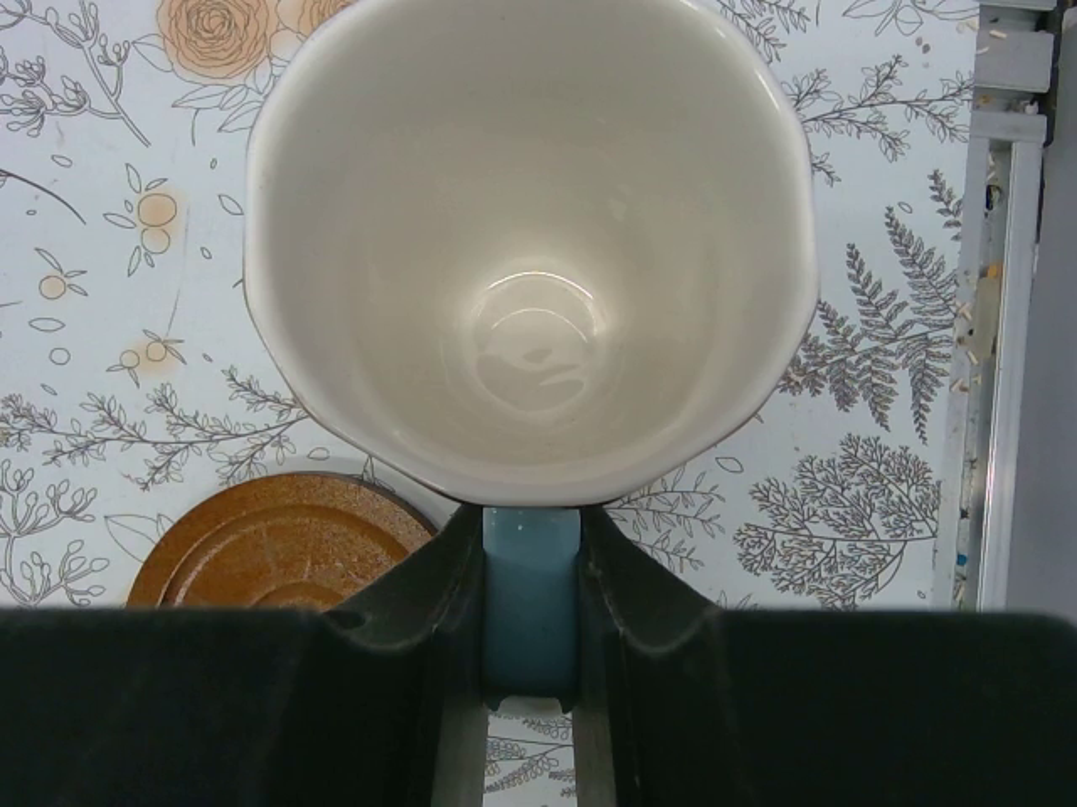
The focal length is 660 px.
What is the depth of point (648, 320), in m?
0.13
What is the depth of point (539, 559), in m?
0.10
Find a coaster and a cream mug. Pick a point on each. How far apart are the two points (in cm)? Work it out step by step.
Coaster: pixel (293, 538), depth ≈ 20.3 cm
Cream mug: pixel (532, 276), depth ≈ 14.2 cm
Difference in the image plane ≈ 10.1 cm
Depth difference = 20.3 − 14.2 = 6.1 cm
Straight-line distance = √(difference in the image plane² + depth difference²) = √(10.1² + 6.1²) = 11.8 cm
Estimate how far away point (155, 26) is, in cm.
21.5
